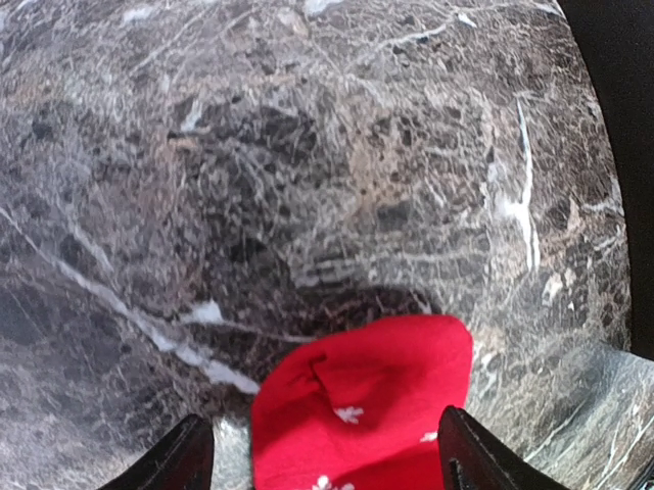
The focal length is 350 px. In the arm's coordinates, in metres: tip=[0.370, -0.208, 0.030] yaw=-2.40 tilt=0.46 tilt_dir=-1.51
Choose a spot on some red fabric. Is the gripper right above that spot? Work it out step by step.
Red fabric: pixel (366, 408)
Where the gripper would land: (315, 412)
Error right in the image ~ 0.016 m
Error up in the image ~ -0.001 m
Image right, in the arm's axes = (cos(yaw), sin(yaw)) = (cos(-2.40), sin(-2.40)) = (-0.737, -0.675)
Image up, in the arm's axes = (-sin(yaw), cos(yaw)) = (0.675, -0.737)
Move = error right * image right + error up * image up = 0.016 * (-0.737, -0.675) + (-0.001) * (0.675, -0.737) = (-0.012, -0.010) m
Goal = tip + move = (0.370, -0.208) + (-0.012, -0.010) = (0.358, -0.218) m
Length of the move = sqrt((-0.012)**2 + (-0.010)**2) = 0.016 m
Lined up (within 0.02 m)? 0.016 < 0.02, so yes
